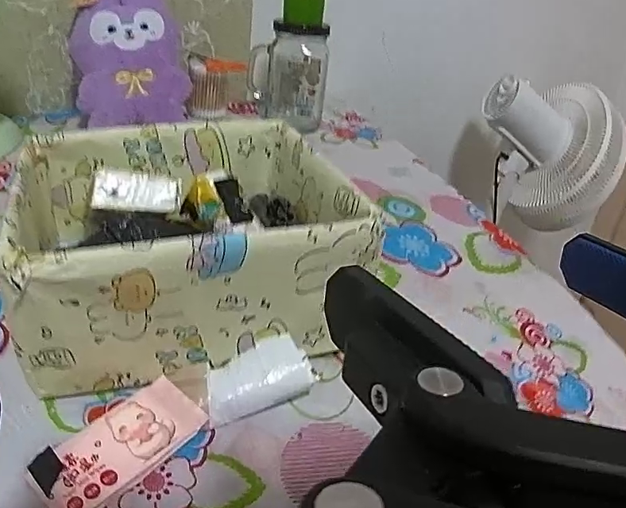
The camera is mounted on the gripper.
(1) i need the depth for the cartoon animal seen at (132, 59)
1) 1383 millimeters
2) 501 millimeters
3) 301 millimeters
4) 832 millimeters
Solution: 2
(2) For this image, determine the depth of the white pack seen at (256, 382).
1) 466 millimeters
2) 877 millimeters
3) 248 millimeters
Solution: 3
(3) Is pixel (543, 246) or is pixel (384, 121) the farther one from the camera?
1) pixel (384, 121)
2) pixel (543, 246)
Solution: 2
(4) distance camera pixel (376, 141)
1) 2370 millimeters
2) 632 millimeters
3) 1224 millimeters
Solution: 2
